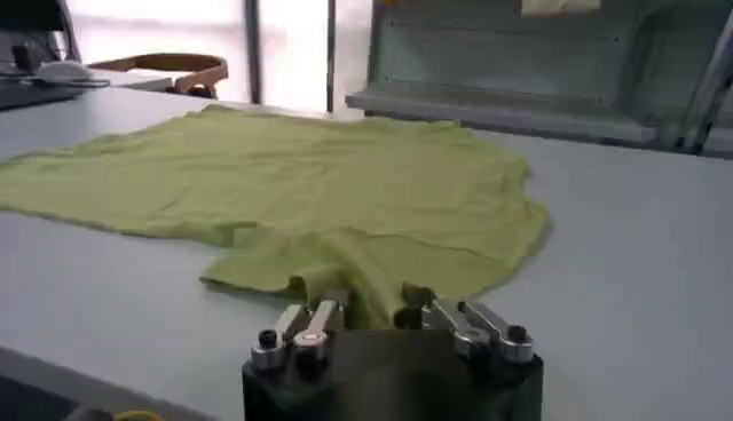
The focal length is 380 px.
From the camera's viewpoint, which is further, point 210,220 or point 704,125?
point 704,125

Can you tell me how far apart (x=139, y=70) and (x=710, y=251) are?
226.3cm

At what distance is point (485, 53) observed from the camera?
140.2 cm

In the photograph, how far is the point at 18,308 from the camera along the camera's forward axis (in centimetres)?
21.1

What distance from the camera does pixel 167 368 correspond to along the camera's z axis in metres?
0.180

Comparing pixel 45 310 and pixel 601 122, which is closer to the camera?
pixel 45 310

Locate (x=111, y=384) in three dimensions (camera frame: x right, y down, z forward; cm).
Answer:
(-11.9, 7.7, 17.2)

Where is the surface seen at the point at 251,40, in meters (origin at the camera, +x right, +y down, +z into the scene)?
(-0.591, -0.876, 1.863)

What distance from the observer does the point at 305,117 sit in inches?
25.22

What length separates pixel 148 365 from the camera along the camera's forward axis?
181 millimetres

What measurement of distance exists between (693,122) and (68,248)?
4.077 ft

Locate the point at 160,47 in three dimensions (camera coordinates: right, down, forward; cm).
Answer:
(-115.1, -93.4, 205.9)

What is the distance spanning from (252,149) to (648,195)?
456 mm

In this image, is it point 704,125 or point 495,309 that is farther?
point 704,125

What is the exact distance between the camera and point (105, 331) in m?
0.199

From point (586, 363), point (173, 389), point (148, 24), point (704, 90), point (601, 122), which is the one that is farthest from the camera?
point (148, 24)

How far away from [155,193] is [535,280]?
0.330m

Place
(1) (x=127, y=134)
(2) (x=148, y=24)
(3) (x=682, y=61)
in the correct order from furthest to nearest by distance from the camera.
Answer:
(2) (x=148, y=24) > (3) (x=682, y=61) > (1) (x=127, y=134)

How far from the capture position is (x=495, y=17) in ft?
4.403

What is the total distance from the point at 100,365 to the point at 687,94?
1.663 meters

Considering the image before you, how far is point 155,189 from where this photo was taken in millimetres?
355

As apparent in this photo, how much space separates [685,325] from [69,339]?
0.346 metres

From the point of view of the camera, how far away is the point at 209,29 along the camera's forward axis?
1.935 meters
